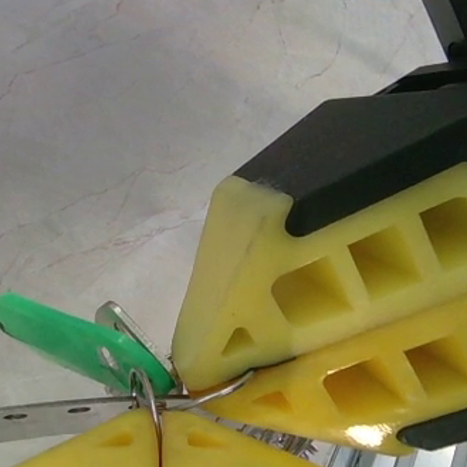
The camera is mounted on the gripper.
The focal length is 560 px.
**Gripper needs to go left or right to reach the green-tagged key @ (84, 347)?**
Should be left.

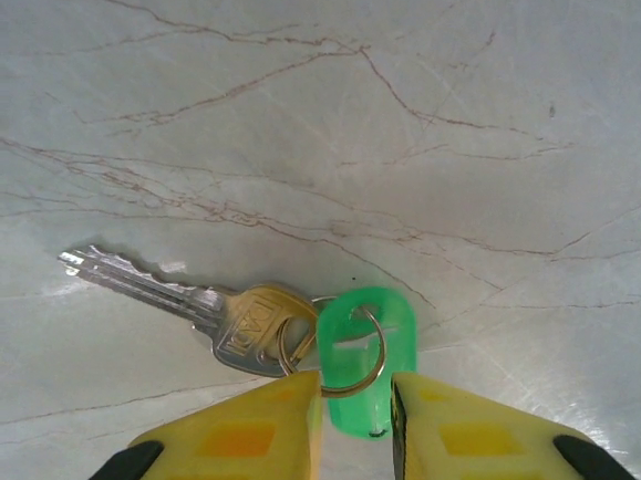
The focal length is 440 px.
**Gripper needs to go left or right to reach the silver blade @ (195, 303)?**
Should be left.

